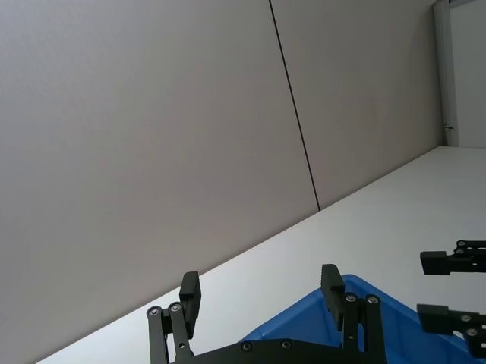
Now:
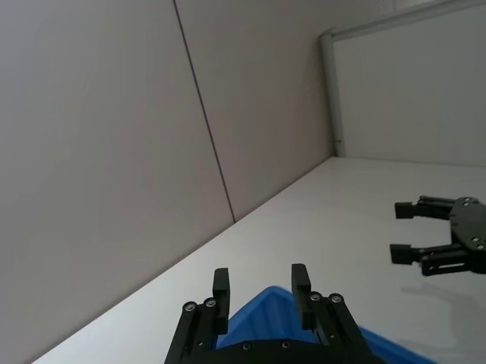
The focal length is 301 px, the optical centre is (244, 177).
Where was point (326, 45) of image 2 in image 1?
[441, 13]
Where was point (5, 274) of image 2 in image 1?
[114, 234]
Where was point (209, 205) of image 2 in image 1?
[293, 190]
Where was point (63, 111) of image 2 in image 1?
[161, 96]
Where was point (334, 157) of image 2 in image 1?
[443, 146]
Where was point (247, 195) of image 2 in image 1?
[334, 183]
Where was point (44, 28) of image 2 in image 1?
[148, 22]
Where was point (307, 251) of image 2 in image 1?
[397, 247]
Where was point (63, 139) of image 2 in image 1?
[160, 120]
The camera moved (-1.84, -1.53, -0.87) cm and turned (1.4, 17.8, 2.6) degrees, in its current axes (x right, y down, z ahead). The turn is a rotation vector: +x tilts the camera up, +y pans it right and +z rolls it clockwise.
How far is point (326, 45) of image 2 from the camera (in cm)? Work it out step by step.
In image 1: (441, 13)
Lens distortion: small
Without the rotation = (441, 13) rotated by (-1.4, -17.8, -2.6) degrees = (319, 37)
Shift in y = 37 - 45 = -8 px, too small to triangulate
Depth by eye ≈ 81.3 cm
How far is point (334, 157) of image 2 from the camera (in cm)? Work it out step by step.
In image 1: (443, 146)
Lens distortion: small
Without the rotation = (443, 146) rotated by (-1.4, -17.8, -2.6) degrees = (327, 151)
Shift in x = 327 - 334 = -7 px, too small to triangulate
Depth by eye ≈ 92.7 cm
